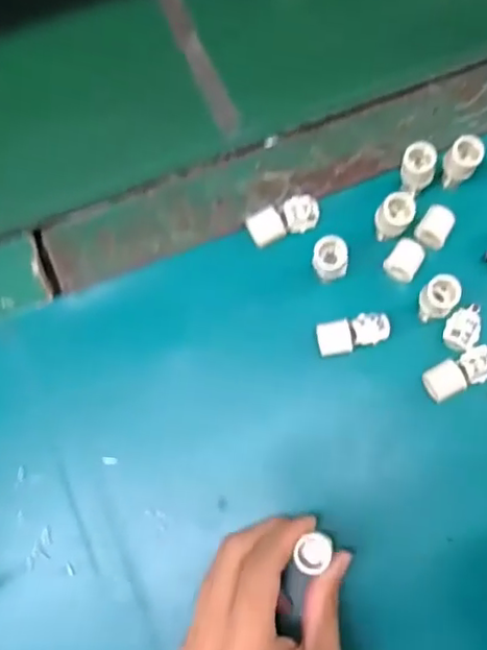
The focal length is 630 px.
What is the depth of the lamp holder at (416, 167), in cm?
39.9
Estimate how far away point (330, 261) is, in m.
0.37
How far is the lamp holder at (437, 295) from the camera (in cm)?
37.1
